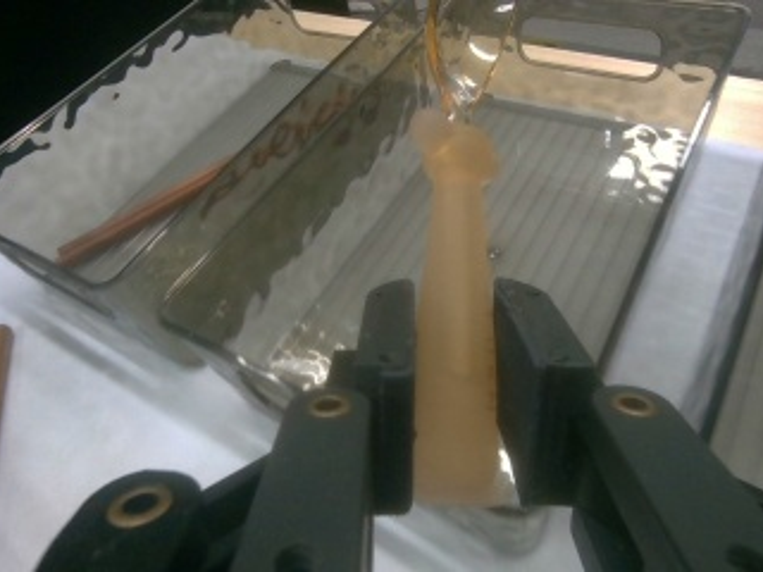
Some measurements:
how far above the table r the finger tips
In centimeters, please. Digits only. 12.7
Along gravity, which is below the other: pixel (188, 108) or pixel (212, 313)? pixel (188, 108)
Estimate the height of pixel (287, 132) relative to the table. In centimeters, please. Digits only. 6.6
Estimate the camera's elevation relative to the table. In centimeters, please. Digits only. 22.3
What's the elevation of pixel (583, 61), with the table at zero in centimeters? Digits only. 3.5
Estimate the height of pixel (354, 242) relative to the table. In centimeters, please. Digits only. 0.0
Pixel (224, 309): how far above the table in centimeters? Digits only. 5.0
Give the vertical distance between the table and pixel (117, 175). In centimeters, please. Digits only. 1.7
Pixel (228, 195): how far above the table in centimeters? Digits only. 6.6
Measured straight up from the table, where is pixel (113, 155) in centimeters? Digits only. 2.9
